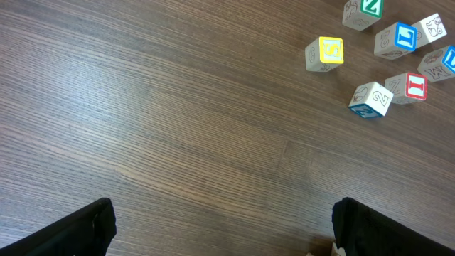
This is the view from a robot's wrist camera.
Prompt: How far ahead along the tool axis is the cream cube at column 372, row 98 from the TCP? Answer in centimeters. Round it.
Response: 18

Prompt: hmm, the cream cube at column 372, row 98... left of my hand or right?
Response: right

